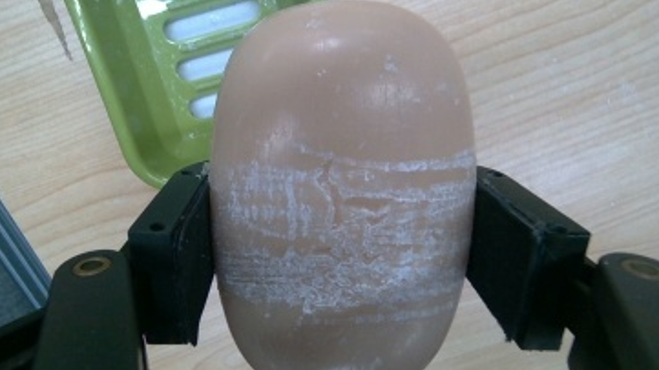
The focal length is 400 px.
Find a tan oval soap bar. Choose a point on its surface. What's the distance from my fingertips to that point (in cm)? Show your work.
Where the fingertips would meet: at (331, 191), depth ≈ 11.2 cm
Tan oval soap bar: at (342, 166), depth ≈ 6.8 cm
Ahead = object depth - fingertip depth = 6.8 - 11.2 = -4.4 cm
Right of the fingertips ≈ -0.2 cm
Down from the fingertips ≈ -0.5 cm
Straight-line distance = sqrt(ahead^2 + right^2 + down^2) = sqrt((-4.4)^2 + (-0.2)^2 + (-0.5)^2) = 4.4 cm
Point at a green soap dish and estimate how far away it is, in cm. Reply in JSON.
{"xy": [163, 17], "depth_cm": 16.9}
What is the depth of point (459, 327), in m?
0.227
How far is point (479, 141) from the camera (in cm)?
19.3
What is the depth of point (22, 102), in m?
0.189
